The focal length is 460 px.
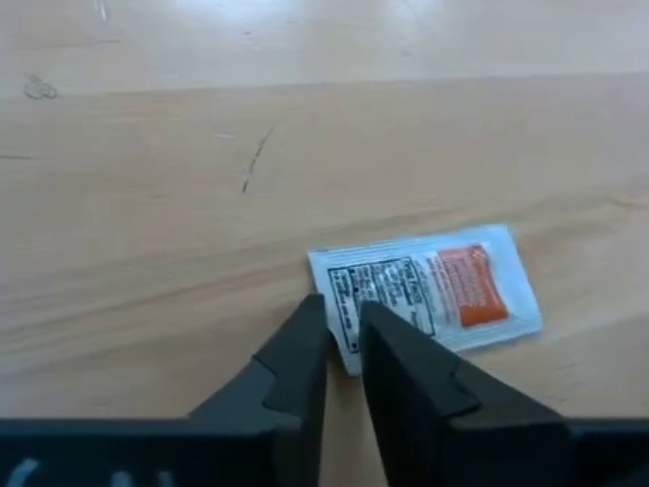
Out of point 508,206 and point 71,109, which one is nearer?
point 71,109

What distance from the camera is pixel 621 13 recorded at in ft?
0.52

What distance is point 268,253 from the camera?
0.09 metres

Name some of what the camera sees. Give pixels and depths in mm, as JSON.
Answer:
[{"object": "packet", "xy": [429, 290], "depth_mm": 101}]

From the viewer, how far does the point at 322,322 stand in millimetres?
91

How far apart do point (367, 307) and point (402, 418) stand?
0.03 metres

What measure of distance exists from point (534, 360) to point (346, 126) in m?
0.07

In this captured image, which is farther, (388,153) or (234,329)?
(388,153)

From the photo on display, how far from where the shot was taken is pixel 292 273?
93mm

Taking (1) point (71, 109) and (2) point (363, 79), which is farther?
(2) point (363, 79)

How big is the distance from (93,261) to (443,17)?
0.11 meters

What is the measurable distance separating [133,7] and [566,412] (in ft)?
0.44

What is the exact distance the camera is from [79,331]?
8.0 cm

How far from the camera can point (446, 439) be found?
2.32 inches

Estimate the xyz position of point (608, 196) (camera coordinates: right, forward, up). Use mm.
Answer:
(77, 126, 13)

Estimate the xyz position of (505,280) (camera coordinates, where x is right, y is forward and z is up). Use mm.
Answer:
(42, 107, -8)

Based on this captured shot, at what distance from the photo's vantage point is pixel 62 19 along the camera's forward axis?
0.10 m

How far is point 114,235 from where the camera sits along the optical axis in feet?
0.29
